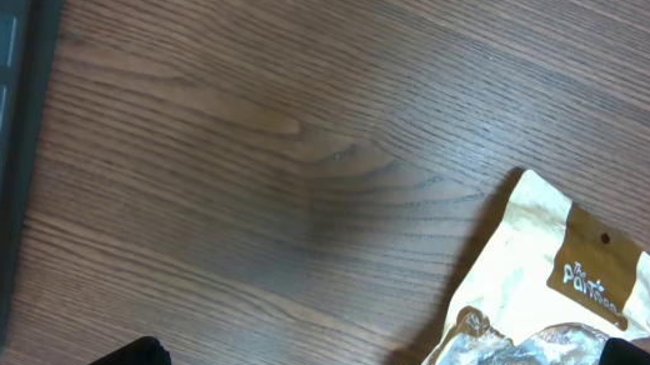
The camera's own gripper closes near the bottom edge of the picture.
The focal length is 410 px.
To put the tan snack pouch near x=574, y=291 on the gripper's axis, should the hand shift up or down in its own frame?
down
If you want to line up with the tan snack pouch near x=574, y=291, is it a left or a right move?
right
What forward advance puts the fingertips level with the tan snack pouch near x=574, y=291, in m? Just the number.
0.147
